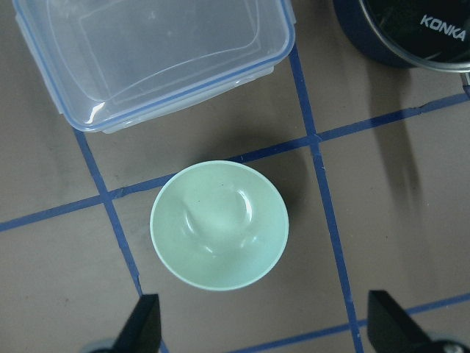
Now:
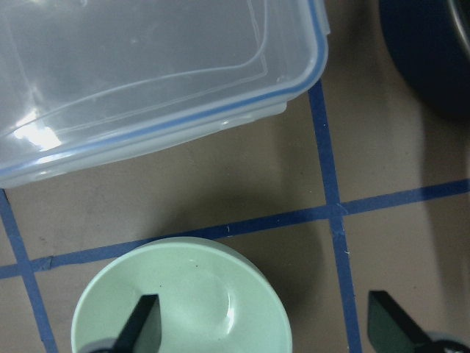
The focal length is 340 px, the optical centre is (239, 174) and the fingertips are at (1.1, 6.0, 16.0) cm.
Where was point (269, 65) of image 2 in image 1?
[262, 44]
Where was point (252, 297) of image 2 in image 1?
[262, 199]
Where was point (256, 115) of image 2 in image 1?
[256, 75]
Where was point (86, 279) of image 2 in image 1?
[148, 200]
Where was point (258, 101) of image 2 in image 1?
[256, 66]
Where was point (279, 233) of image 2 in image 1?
[276, 158]
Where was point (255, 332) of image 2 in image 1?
[265, 223]
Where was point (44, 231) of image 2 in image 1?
[117, 170]
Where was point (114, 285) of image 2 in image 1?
[171, 198]
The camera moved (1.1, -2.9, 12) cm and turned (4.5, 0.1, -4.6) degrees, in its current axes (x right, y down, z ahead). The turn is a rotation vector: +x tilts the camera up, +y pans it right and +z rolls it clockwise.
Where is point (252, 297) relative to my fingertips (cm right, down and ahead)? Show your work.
Match in image 1: (262, 199)
Lens distortion: small
With the camera's turn undone = (262, 199) rotated by (-4.5, -0.1, 4.6) degrees = (258, 228)
Disparity in y = 228 - 297 = -69 px
Pixels from centre = 228 - 174 = 54 px
Depth = (focal length * move down - pixels from centre * move ahead) / disparity = (340 * (-2.9) - 54 * 12) / (-69) = (-986 - 648) / (-69) = -1634 / (-69) = 23.7 cm
Right of the camera = (x - centre x) * depth / focal length = (252 - 239) * 23.7 / 340 = 0.9 cm
Down from the camera = (y - centre y) * depth / focal length = (297 - 174) * 23.7 / 340 = 8.6 cm
From the fingertips = (right, down, depth) - fingertips = (0.9, 8.6, 23.7) - (1.1, 6.0, 16.0) = (-0.2, 2.6, 7.7) cm
Between the fingers? no
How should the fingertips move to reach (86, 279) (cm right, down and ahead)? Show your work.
Match in image 1: (148, 200)
Lens distortion: small
With the camera's turn undone = (148, 200) rotated by (-4.5, -0.1, 4.6) degrees = (144, 220)
Disparity in y = 220 - 279 = -59 px
Pixels from centre = 220 - 174 = 46 px
Depth = (focal length * move down - pixels from centre * move ahead) / disparity = (340 * (-2.9) - 46 * 12) / (-59) = (-986 - 552) / (-59) = -1538 / (-59) = 26.1 cm
Right of the camera = (x - centre x) * depth / focal length = (86 - 239) * 26.1 / 340 = -11.7 cm
Down from the camera = (y - centre y) * depth / focal length = (279 - 174) * 26.1 / 340 = 8.1 cm
From the fingertips = (right, down, depth) - fingertips = (-11.7, 8.1, 26.1) - (1.1, 6.0, 16.0) = (-12.8, 2.1, 10.1) cm
Between the fingers? no
